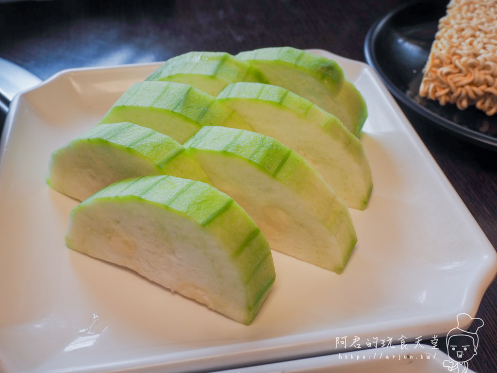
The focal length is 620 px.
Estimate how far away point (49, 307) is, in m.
0.246
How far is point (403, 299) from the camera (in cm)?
24.7
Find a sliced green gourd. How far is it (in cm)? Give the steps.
Pixel: (179, 241)
Edges: (82, 202), (274, 278)
Size in pixels = sqrt((274 - 82)^2 + (278 - 202)^2) = 206 px
True size ≈ 7.8 cm
Depth = focal length * true size / size in pixels = 620 * 7.8 / 206 = 23.5 cm
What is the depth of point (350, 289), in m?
0.254
